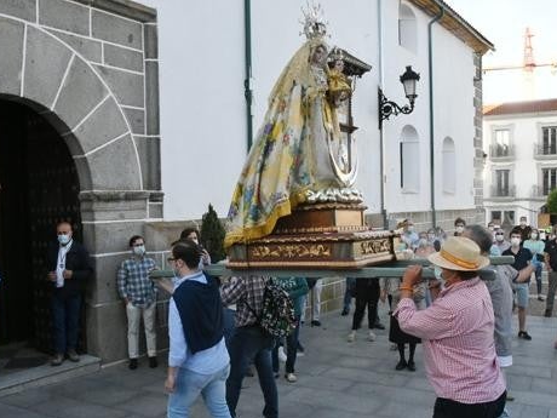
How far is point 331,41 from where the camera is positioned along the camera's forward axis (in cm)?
1030

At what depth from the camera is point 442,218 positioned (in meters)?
15.1

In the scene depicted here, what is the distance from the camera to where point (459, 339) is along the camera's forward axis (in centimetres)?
292

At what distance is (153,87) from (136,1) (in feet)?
3.21

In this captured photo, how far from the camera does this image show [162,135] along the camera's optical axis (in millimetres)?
7067

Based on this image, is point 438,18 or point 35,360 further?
point 438,18

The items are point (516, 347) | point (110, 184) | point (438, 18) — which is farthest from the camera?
point (438, 18)

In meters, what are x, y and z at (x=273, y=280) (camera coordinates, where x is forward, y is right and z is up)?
(4.58, -0.04, -0.56)

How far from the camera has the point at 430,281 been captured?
357 cm

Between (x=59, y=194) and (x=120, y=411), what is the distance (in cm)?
279

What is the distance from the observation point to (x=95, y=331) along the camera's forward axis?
646cm

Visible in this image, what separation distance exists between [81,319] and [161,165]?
78.9 inches

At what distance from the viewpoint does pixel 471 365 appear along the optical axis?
9.56ft

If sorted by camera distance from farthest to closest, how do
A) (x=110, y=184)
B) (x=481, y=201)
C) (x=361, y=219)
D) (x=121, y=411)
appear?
(x=481, y=201) → (x=110, y=184) → (x=121, y=411) → (x=361, y=219)

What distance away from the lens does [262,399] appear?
557 cm

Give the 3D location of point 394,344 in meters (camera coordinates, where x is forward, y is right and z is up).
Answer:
(7.66, 1.50, -1.76)

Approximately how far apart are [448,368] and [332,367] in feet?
12.9

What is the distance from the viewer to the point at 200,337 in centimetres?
358

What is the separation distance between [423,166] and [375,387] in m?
8.83

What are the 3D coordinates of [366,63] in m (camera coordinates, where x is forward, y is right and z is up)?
(11.50, 1.71, 2.83)

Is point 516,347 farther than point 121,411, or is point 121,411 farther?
point 516,347

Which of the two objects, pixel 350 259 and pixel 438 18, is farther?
pixel 438 18

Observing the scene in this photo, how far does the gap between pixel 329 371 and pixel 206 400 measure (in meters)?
2.98
